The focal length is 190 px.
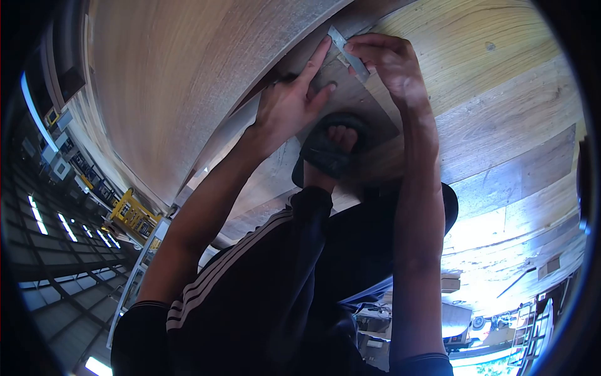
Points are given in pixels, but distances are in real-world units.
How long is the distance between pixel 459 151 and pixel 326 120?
313mm

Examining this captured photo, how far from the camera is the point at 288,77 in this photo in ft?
1.035

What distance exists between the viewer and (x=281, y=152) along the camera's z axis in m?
0.531

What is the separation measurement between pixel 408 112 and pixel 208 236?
1.230 feet

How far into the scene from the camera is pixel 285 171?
1.944 ft

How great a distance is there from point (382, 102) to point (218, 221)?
0.377 meters

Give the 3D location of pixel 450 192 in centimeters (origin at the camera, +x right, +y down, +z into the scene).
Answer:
(34.0, 1.6, 33.5)

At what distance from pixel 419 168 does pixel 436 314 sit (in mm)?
219

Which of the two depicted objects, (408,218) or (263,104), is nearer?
(408,218)

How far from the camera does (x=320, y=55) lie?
239 millimetres

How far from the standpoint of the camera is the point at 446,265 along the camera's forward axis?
738 millimetres

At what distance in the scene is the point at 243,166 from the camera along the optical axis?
309mm

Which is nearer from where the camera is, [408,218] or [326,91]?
[408,218]

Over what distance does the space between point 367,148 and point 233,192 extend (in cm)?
29.2

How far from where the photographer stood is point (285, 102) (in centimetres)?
27.3

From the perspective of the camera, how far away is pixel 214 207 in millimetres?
299

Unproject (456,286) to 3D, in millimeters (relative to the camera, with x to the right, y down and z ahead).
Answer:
(1018, 651, 793)

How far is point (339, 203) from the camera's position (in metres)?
0.618

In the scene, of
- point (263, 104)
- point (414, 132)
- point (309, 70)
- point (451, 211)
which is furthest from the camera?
point (451, 211)

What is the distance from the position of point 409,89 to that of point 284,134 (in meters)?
0.201

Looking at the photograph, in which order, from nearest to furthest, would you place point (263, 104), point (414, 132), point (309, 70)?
point (414, 132)
point (309, 70)
point (263, 104)

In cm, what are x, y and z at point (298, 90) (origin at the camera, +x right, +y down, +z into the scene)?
(0.0, -14.3, 26.6)

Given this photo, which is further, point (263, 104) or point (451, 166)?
point (451, 166)
